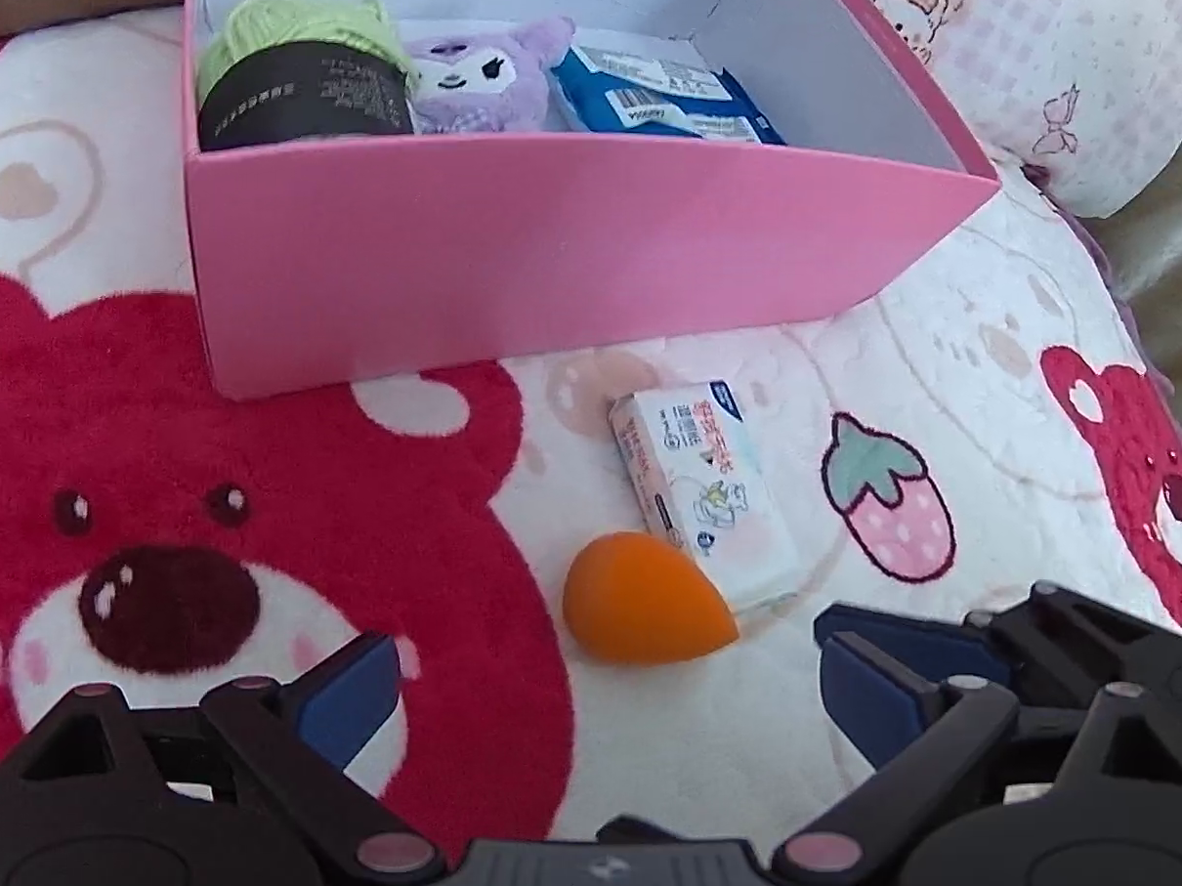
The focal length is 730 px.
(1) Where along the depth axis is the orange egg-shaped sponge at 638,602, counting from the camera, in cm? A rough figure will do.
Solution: Roughly 21 cm
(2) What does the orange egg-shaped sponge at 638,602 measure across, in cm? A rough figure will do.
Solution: Roughly 5 cm
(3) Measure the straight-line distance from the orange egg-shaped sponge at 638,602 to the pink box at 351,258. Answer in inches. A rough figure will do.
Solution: Roughly 5 in
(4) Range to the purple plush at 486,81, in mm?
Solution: Roughly 250 mm
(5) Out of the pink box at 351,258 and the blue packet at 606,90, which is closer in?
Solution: The pink box
